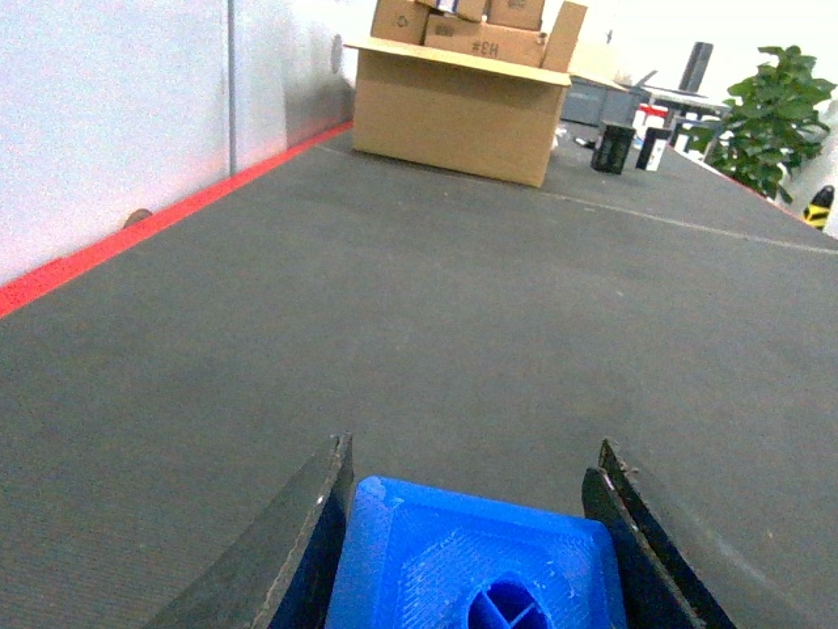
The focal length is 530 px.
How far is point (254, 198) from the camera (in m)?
0.873
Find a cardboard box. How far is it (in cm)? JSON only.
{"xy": [449, 33], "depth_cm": 115.5}
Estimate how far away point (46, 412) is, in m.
0.384
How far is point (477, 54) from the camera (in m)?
1.160
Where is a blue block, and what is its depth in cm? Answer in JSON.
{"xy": [435, 557], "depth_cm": 7.0}
